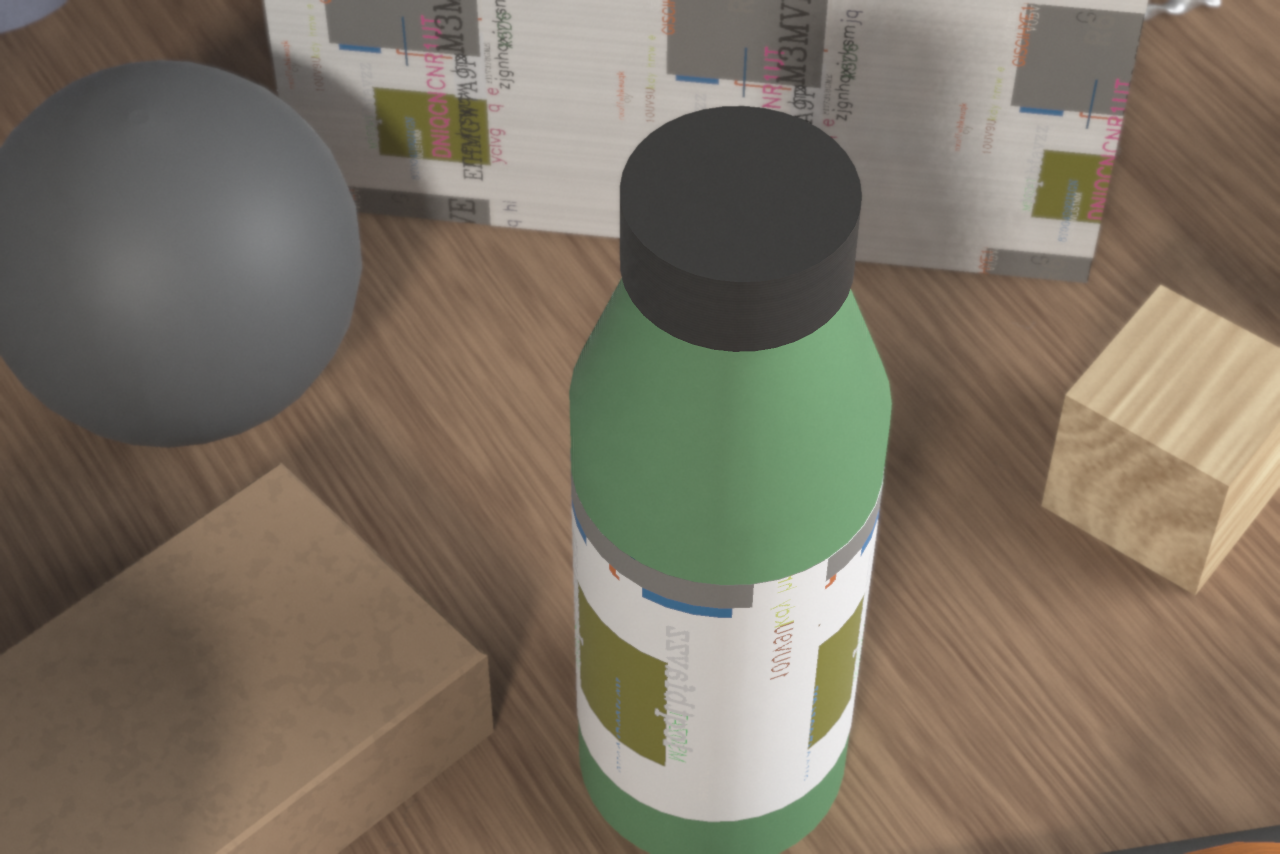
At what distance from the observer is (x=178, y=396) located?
1.368 feet

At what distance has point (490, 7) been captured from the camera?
17.45 inches

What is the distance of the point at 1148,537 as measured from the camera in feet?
1.422

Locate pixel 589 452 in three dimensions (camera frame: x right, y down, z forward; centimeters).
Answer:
(-0.7, 0.3, 33.7)

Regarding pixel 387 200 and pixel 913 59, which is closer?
pixel 913 59

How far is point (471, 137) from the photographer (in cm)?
46.9

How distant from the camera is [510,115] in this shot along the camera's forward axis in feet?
1.520

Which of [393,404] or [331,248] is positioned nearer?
[331,248]

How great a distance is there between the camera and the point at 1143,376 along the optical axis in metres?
0.425

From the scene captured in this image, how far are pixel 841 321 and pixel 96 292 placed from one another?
0.141m

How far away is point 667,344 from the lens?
0.319 meters

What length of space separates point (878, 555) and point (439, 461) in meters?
0.080

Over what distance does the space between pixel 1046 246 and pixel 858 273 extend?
0.036 m

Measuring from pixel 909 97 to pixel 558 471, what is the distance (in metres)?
0.091

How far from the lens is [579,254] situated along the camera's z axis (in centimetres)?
48.4

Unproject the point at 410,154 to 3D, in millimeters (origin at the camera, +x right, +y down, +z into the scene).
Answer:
(-43, -51, 475)
